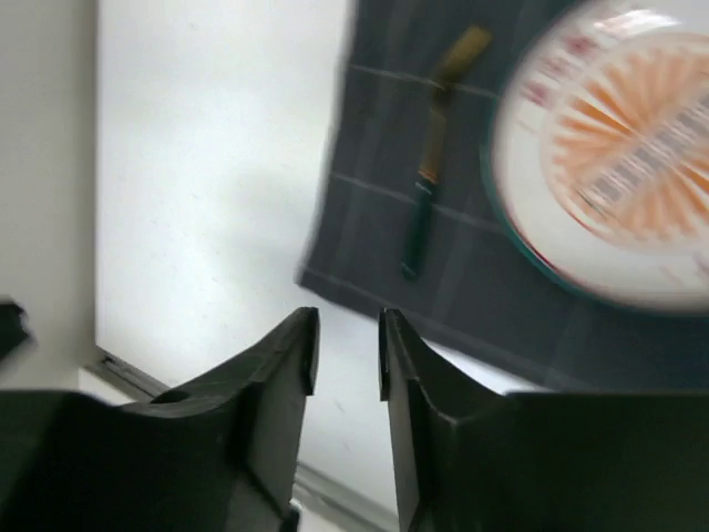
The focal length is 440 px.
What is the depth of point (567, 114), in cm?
28.5
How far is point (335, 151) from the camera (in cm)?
37.2
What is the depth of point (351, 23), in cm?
34.8
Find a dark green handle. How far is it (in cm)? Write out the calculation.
Position in the image: (417, 238)
Endpoints: (409, 280), (426, 179)
Apparent size = √((426 − 409)² + (280 − 179)²) = 102 px
Physical size ≈ 8.1 cm
Distance from the camera = focal length × physical size / apparent size = 440 × 8.1 / 102 = 34.9 cm
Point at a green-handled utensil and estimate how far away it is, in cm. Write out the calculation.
Position in the image: (473, 41)
Endpoints: (403, 253), (472, 26)
Apparent size = √((472 − 403)² + (253 − 26)²) = 237 px
Physical size ≈ 17.3 cm
Distance from the camera = focal length × physical size / apparent size = 440 × 17.3 / 237 = 32.1 cm
